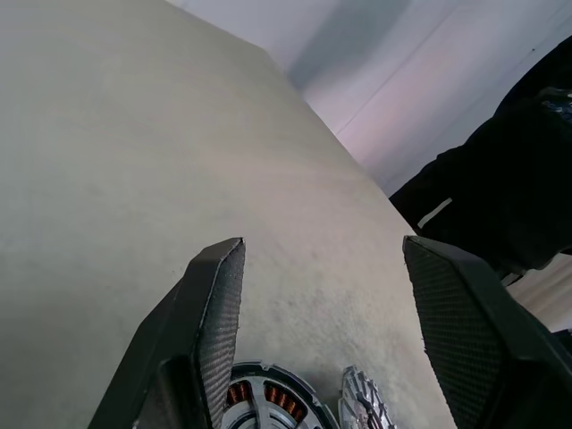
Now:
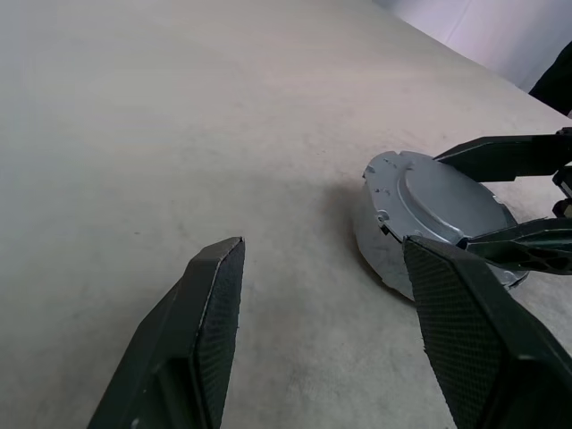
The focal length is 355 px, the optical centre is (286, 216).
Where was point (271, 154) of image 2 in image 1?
[149, 203]
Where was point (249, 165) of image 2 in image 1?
[123, 210]
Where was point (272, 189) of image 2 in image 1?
[140, 240]
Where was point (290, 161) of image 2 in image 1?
[167, 214]
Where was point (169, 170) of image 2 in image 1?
[27, 195]
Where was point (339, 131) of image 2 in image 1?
[222, 195]
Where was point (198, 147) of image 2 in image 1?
[70, 179]
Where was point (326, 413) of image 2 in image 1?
out of view
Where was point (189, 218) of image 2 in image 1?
[35, 254]
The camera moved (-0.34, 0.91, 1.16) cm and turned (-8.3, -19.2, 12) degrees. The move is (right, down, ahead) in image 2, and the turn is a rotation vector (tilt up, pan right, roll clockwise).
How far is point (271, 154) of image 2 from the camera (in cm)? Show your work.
Same point in image 1: (149, 203)
Lens distortion: small
With the camera's turn undone = (149, 203) rotated by (8.3, 19.2, -12) degrees = (268, 169)
Shift in y = 169 − 154 = 15 px
Pixels from centre = 169 − 216 = -47 px
Depth = (focal length × move down − pixels from centre × move ahead) / shift = (355 × 0.91 − (-47) × 1.16) / 15 = (323.05 − (-54.52)) / 15 = 377.57 / 15 = 25.2 cm
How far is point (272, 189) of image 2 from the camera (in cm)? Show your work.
Same point in image 1: (140, 240)
Lens distortion: small
With the camera's turn undone = (140, 240) rotated by (8.3, 19.2, -12) degrees = (268, 204)
Shift in y = 204 − 189 = 15 px
Pixels from centre = 204 − 216 = -12 px
Depth = (focal length × move down − pixels from centre × move ahead) / shift = (355 × 0.91 − (-12) × 1.16) / 15 = (323.05 − (-13.92)) / 15 = 336.97 / 15 = 22.5 cm
